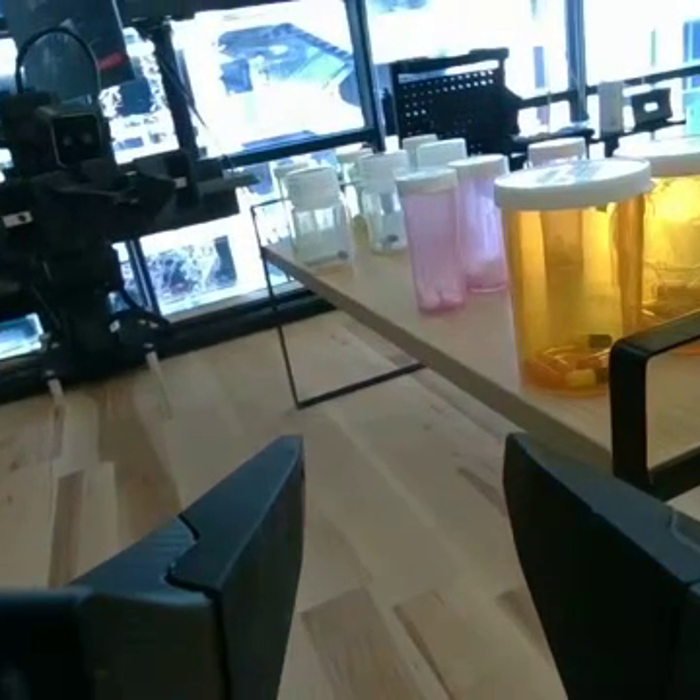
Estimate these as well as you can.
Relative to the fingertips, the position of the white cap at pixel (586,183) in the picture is higher.
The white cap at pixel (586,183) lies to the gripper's right.
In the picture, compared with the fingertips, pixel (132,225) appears higher.
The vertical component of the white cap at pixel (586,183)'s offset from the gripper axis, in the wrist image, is 0.038 m up.
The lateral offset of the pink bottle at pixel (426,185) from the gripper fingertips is 0.019 m right.
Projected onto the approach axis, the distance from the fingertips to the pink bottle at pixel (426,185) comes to 0.178 m.
